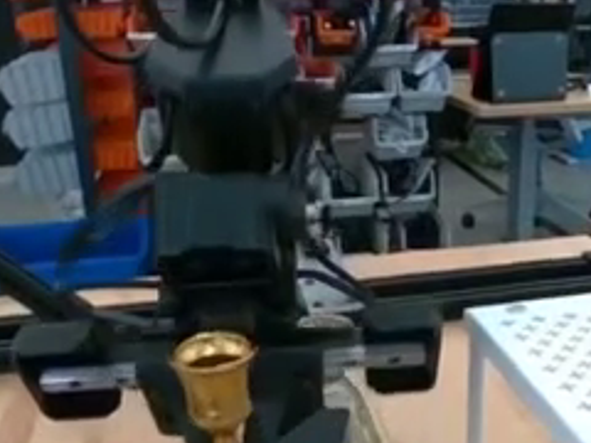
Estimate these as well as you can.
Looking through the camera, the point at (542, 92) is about 227.3cm away.
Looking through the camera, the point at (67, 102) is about 270.5cm away.
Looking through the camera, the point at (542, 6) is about 221.4cm away.
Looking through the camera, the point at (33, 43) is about 283.5cm away.
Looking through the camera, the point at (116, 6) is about 261.0cm away.
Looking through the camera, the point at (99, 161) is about 279.0cm away.
